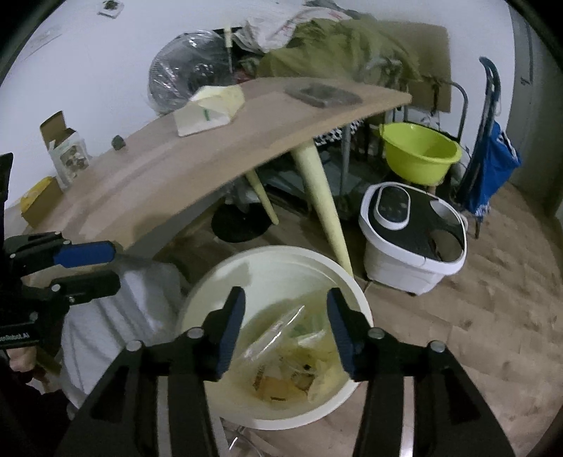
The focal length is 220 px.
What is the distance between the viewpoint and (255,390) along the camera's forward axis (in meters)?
0.28

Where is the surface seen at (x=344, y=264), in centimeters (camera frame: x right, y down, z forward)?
(17.8, 9.0, 62.1)

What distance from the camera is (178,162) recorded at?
0.23 m

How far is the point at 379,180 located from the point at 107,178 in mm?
1191

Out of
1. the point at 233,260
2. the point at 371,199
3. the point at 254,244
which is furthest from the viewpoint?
the point at 254,244

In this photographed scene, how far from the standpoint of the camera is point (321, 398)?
0.575ft

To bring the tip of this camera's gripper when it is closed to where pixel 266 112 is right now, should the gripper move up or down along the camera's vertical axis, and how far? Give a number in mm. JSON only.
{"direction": "up", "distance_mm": 221}

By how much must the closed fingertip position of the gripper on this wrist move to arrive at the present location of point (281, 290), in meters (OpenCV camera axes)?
(-0.006, 0.053, 0.211)

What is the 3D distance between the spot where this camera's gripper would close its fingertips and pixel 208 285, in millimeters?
176

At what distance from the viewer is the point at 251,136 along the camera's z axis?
230mm

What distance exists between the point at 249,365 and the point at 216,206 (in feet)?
3.64

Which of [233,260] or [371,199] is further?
[371,199]

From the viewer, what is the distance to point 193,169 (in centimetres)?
20.3

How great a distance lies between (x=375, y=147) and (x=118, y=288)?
5.108ft

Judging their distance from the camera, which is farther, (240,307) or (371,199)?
(371,199)

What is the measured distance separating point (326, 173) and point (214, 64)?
0.75 metres

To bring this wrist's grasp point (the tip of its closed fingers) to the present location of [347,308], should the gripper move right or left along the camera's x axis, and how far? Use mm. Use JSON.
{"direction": "right", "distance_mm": 28}

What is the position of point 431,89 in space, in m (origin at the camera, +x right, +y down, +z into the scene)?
(0.780, -0.771, 0.745)

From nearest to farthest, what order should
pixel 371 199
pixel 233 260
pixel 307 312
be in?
pixel 233 260
pixel 307 312
pixel 371 199

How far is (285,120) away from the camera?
25.0 centimetres

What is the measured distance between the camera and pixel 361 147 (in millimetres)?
1348

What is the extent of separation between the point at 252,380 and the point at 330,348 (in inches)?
5.73

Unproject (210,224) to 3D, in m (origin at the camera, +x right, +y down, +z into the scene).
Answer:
(-0.436, -0.058, 1.209)

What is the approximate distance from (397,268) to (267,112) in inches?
23.89

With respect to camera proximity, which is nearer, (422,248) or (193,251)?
(422,248)

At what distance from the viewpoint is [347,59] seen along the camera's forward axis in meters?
0.48

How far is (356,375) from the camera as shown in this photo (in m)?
0.06
